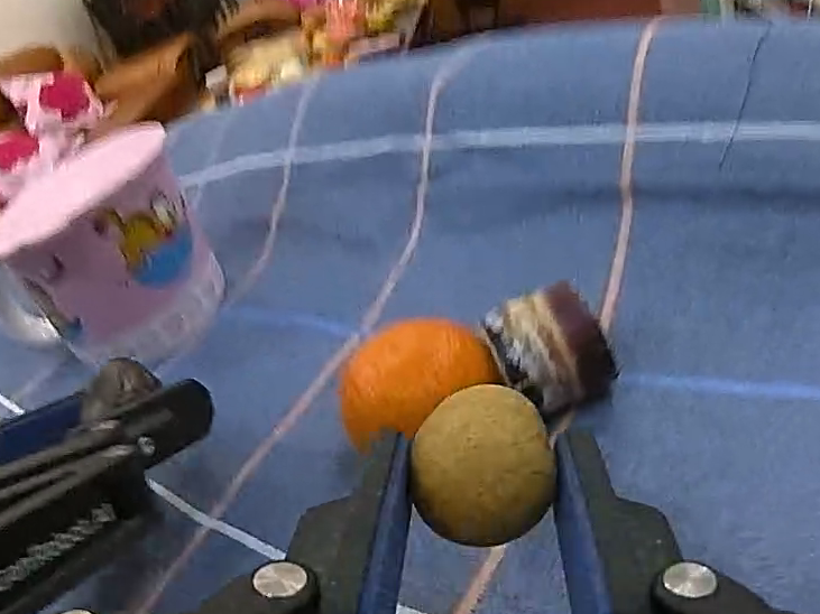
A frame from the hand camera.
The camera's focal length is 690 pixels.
Width of the tan round fruit near (482, 462) greater than 5 centimetres? Yes or no? -> No
What is the distance between the camera and the tan round fruit near (482, 462), in centimetres? -> 10.9 centimetres
